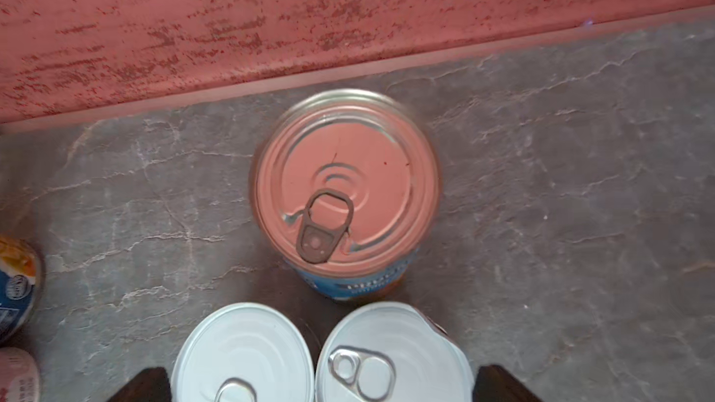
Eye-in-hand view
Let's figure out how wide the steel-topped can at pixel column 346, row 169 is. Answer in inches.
About 3.2 inches.
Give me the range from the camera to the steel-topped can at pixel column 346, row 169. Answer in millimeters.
About 152 millimeters.
